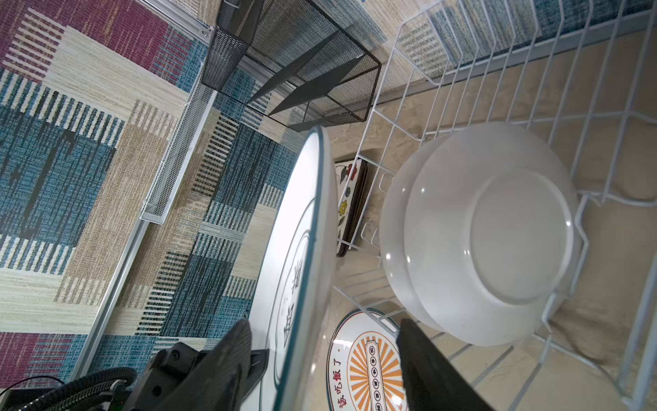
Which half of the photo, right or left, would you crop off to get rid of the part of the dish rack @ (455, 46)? Right.
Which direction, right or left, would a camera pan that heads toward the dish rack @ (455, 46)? Right.
